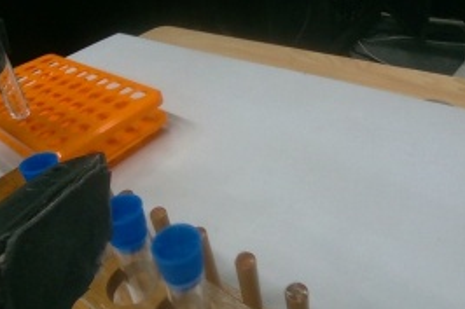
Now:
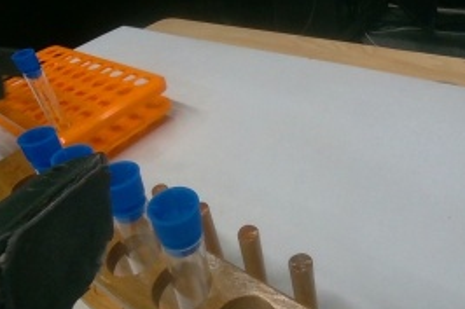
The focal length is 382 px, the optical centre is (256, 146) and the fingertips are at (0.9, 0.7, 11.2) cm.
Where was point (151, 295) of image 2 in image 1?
out of view
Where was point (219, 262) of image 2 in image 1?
[217, 291]
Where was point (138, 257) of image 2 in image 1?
[138, 283]
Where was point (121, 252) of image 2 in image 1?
[120, 278]
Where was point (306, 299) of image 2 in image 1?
out of view
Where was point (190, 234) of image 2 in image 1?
[192, 271]
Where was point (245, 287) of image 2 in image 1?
out of view
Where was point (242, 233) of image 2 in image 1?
[239, 259]
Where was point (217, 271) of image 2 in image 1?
[216, 302]
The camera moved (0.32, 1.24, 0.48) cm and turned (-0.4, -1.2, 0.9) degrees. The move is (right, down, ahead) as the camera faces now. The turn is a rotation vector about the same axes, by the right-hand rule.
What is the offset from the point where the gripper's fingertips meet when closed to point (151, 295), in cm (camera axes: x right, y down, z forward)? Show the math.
Match in image 1: out of view, so can't triangulate
Depth by eye: about 14.0 cm
Right of the camera = (x - centre x) * depth / focal length = (151 - 256) * 14.0 / 382 = -3.8 cm
Down from the camera = (y - centre y) * depth / focal length = (295 - 146) * 14.0 / 382 = 5.5 cm
Offset = (right, down, depth) - fingertips = (-3.8, 5.5, 14.0) - (0.9, 0.7, 11.2) = (-4.7, 4.8, 2.8) cm
Between the fingers? no
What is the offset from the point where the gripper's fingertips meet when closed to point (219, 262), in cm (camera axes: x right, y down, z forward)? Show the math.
Match in image 1: (217, 291)
Lens distortion: small
Without the rotation = (217, 291) rotated by (0.4, 1.2, -0.9) degrees = (227, 288)
Disparity in y = 288 - 262 = 26 px
Pixels from centre = 288 - 146 = 142 px
Depth = (focal length * move down - pixels from centre * move ahead) / disparity = (382 * 1.24 - 142 * 0.48) / 26 = (473.68 - 68.16) / 26 = 405.52 / 26 = 15.6 cm
Right of the camera = (x - centre x) * depth / focal length = (219 - 256) * 15.6 / 382 = -1.5 cm
Down from the camera = (y - centre y) * depth / focal length = (262 - 146) * 15.6 / 382 = 4.7 cm
Offset = (right, down, depth) - fingertips = (-1.5, 4.7, 15.6) - (0.9, 0.7, 11.2) = (-2.4, 4.0, 4.4) cm
Between the fingers? no
